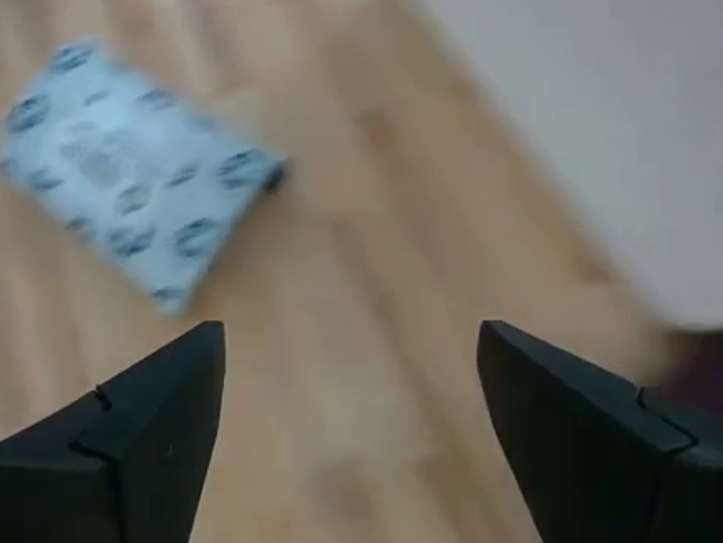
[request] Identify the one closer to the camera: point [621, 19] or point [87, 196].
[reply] point [87, 196]
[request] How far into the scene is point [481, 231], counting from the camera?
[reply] 333 millimeters
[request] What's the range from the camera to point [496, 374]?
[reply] 103 millimeters
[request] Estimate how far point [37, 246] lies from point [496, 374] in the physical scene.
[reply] 365 millimeters
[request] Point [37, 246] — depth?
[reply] 362 millimeters
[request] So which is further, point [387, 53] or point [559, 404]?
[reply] point [387, 53]
